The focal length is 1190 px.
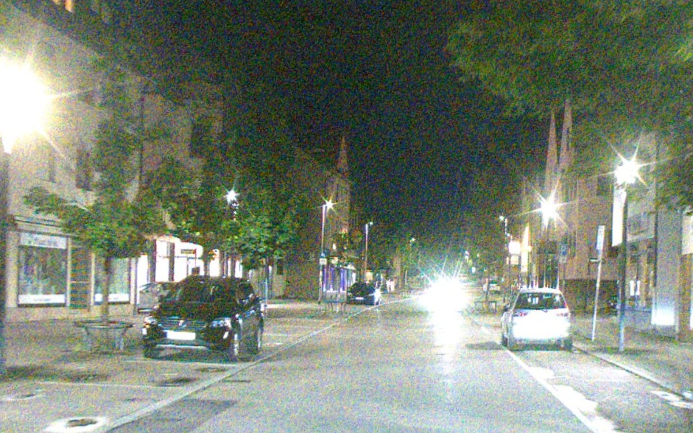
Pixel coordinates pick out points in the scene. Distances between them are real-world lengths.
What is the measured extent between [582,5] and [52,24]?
29887mm

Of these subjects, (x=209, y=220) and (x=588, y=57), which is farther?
(x=209, y=220)

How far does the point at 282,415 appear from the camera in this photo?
594 inches

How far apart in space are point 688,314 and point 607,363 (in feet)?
30.7

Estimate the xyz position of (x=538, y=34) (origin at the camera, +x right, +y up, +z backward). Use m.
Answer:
(2.00, 1.81, -12.38)

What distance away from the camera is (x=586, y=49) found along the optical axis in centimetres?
1327

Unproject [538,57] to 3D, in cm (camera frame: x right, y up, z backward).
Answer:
(211, 167, -1303)

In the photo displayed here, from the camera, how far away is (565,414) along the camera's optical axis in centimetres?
1531

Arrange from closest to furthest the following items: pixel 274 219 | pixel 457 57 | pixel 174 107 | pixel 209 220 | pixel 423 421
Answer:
pixel 457 57 < pixel 423 421 < pixel 209 220 < pixel 274 219 < pixel 174 107

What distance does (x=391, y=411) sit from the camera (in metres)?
15.7

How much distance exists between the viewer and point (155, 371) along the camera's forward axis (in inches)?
864

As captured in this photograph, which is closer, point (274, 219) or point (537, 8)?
point (537, 8)

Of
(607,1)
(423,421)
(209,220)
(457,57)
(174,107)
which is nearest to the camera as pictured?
(607,1)

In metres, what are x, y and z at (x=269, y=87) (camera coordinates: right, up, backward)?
(-3.07, 4.95, -49.29)

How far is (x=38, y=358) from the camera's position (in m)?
23.9

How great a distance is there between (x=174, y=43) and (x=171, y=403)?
177ft

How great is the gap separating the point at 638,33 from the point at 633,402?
6.36 meters

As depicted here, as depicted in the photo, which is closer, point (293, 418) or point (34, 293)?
point (293, 418)

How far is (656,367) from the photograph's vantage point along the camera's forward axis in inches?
906

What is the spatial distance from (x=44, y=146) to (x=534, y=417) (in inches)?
1116

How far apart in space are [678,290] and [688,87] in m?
27.1

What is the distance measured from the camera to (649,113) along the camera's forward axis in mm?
14414

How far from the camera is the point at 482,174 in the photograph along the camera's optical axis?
6401 centimetres
